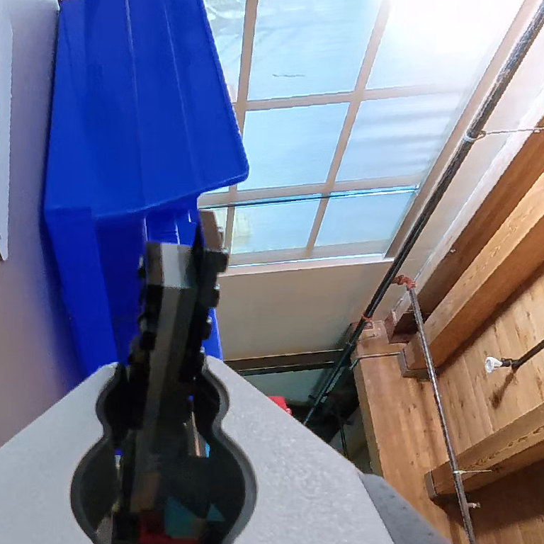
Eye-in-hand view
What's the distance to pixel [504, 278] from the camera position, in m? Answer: 4.546 m
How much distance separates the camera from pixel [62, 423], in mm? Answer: 98 mm
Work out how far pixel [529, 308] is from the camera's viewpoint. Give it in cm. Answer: 457.7 cm
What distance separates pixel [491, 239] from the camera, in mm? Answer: 4511 mm
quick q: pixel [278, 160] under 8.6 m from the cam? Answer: yes
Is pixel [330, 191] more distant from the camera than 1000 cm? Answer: no
